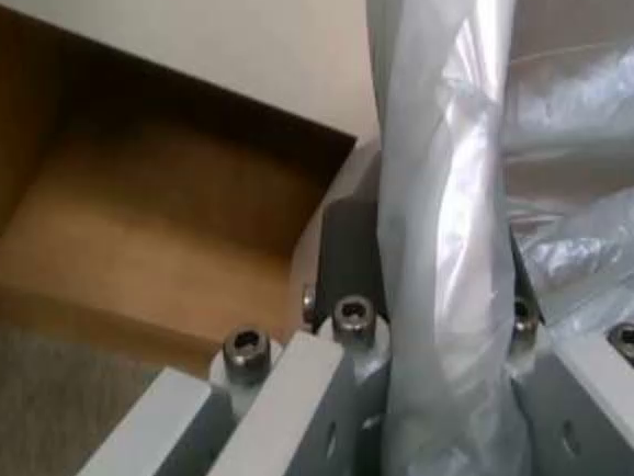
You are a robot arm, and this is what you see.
the spot at pixel 35,332 z distance from camera	51.9 centimeters.
est. distance the spot at pixel 33,53 to the spot at pixel 87,63	16.0 centimeters.
point-to-point distance the spot at pixel 61,299–the spot at pixel 158,233	9.4 centimeters.
the spot at pixel 61,299 camera distance	47.5 centimeters.
the spot at pixel 33,53 or the spot at pixel 264,295 farther away	The spot at pixel 264,295.
estimated depth of the spot at pixel 158,233	52.8 centimeters.
the spot at pixel 58,472-the spot at pixel 87,63 closer to camera	The spot at pixel 58,472.
